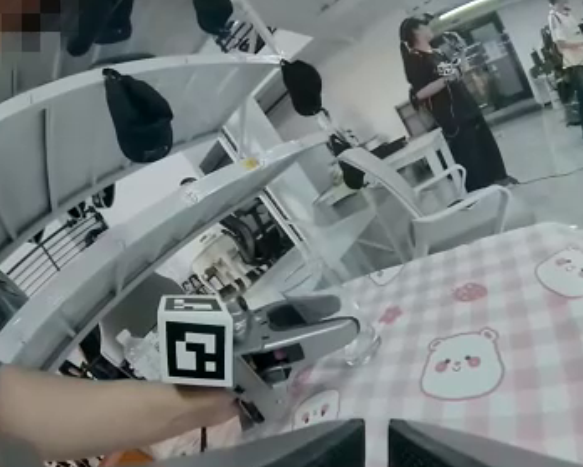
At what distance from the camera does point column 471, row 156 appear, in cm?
148.9 centimeters.
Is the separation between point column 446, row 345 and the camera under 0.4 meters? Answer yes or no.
Yes.
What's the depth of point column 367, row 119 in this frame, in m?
4.535 meters.
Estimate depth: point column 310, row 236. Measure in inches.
65.2 inches.
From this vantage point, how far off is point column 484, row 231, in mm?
709 millimeters.
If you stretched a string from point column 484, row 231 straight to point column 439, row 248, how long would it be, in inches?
6.9 inches.
